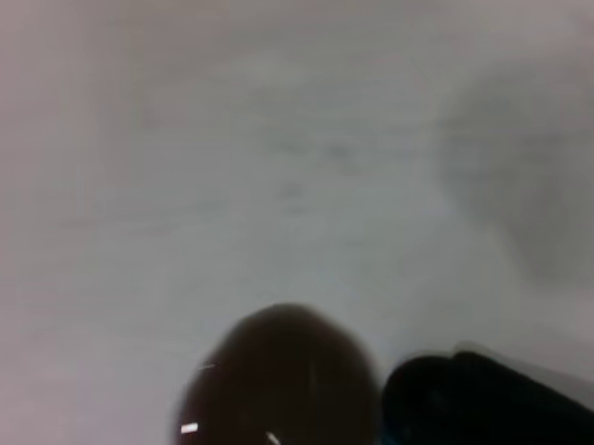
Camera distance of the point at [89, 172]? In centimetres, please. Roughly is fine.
22 centimetres
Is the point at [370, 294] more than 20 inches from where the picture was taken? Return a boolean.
false
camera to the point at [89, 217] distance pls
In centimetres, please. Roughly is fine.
22 centimetres
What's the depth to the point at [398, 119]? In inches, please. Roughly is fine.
8 inches
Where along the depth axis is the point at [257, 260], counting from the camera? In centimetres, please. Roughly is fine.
22 centimetres
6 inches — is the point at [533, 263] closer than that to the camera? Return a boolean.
false
